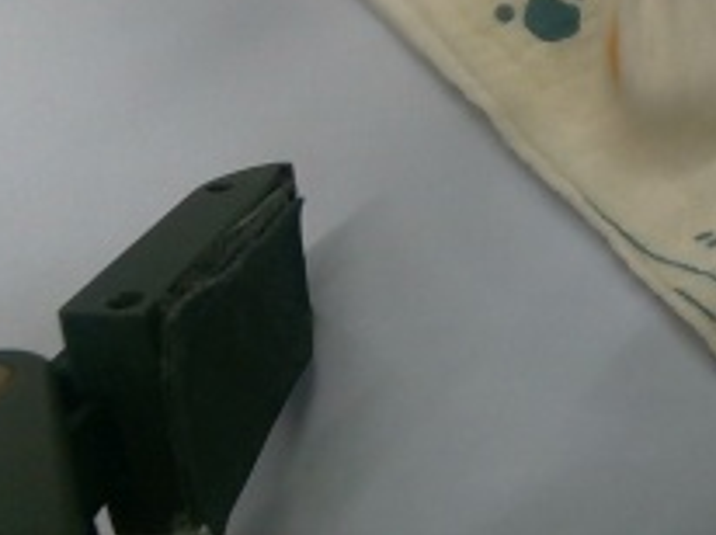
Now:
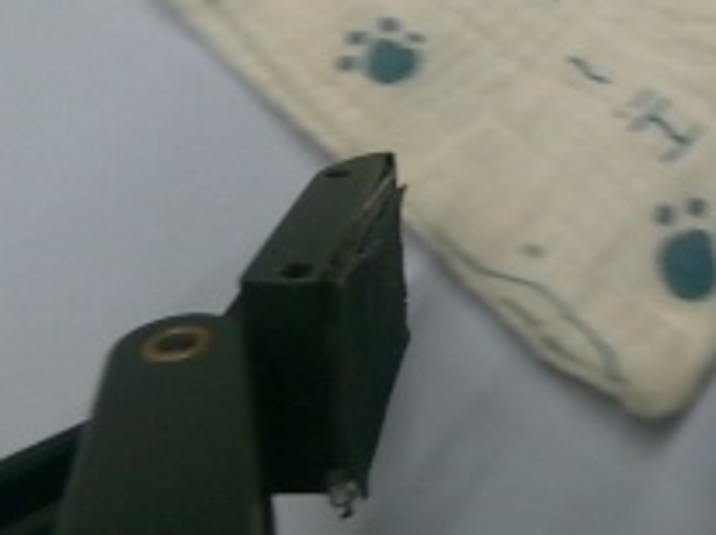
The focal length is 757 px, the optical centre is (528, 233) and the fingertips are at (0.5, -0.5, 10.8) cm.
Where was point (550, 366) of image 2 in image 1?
out of view
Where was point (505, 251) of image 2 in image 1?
[677, 237]
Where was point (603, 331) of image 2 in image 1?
out of view
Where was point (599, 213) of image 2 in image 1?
out of view
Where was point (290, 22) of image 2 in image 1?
out of view
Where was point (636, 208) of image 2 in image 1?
out of view
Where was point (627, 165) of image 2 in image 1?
out of view
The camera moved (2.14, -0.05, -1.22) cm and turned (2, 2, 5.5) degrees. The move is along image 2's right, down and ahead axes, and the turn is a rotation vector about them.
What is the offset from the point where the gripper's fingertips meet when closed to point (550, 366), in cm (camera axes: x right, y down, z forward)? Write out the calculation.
In image 1: out of view, so can't triangulate
Depth ≈ 11.3 cm
Right of the camera = (x - centre x) * depth / focal length = (550 - 528) * 11.3 / 757 = 0.3 cm
Down from the camera = (y - centre y) * depth / focal length = (366 - 233) * 11.3 / 757 = 2.0 cm
Offset = (right, down, depth) - fingertips = (0.3, 2.0, 11.3) - (0.5, -0.5, 10.8) = (-0.2, 2.5, 0.5) cm
Would closing now pinch that exact spot? no
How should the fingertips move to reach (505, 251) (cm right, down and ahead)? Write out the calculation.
In image 1: (677, 237)
Lens distortion: small
Without the rotation = (677, 237) rotated by (-2, -2, -5.5) degrees = (651, 250)
Shift in x = 651 - 505 = 146 px
Pixels from centre = 651 - 528 = 123 px
Depth = (focal length * move right - pixels from centre * move ahead) / shift = (757 * 2.14 - 123 * (-1.22)) / 146 = (1619.98 - (-150.06)) / 146 = 1770.04 / 146 = 12.1 cm
Right of the camera = (x - centre x) * depth / focal length = (505 - 528) * 12.1 / 757 = -0.4 cm
Down from the camera = (y - centre y) * depth / focal length = (251 - 233) * 12.1 / 757 = 0.3 cm
Offset = (right, down, depth) - fingertips = (-0.4, 0.3, 12.1) - (0.5, -0.5, 10.8) = (-0.9, 0.8, 1.3) cm
Would closing now pinch that exact spot? maybe
